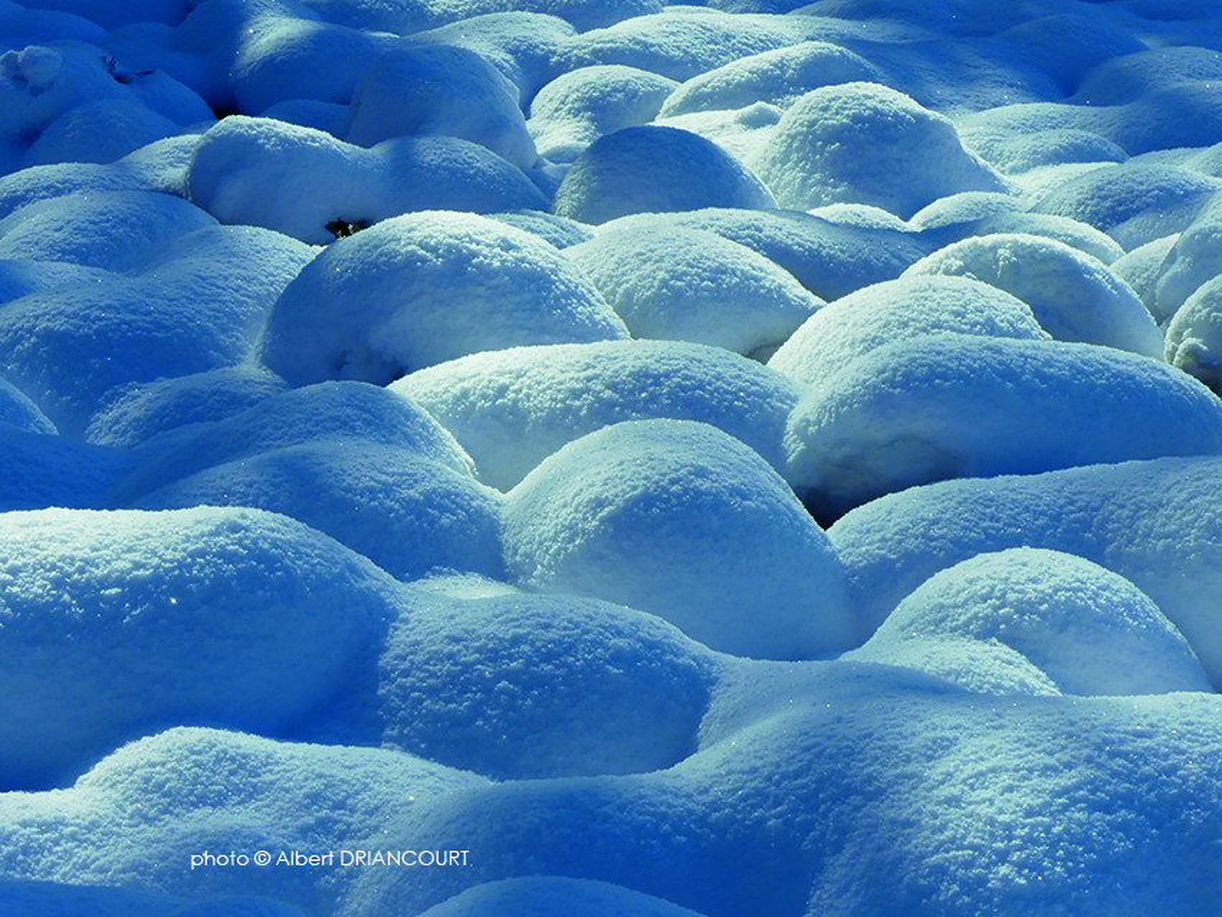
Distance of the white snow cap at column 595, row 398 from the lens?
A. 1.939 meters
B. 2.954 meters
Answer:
B
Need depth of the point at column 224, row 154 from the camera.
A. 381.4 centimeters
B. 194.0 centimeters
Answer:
A
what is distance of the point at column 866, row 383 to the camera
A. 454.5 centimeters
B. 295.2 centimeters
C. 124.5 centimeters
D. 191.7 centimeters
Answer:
B
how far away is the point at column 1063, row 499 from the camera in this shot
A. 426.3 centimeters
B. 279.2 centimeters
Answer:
B
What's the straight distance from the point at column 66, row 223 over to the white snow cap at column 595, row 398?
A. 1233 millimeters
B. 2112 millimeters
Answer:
A
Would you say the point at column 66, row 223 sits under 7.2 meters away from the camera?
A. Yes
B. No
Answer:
A
